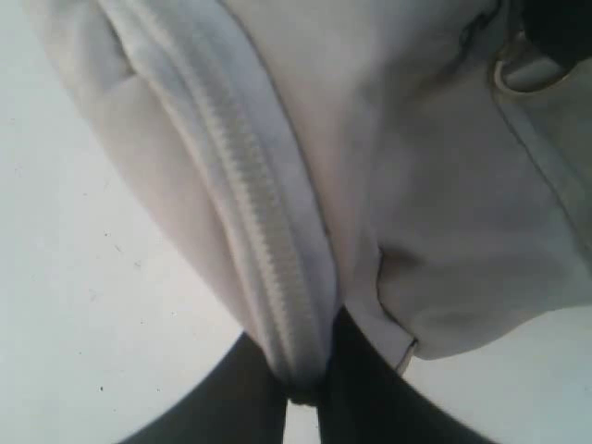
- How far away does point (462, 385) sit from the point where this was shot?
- approximately 268 millimeters
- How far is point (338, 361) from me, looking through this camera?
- approximately 82 millimeters
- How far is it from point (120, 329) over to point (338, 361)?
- approximately 256 millimeters
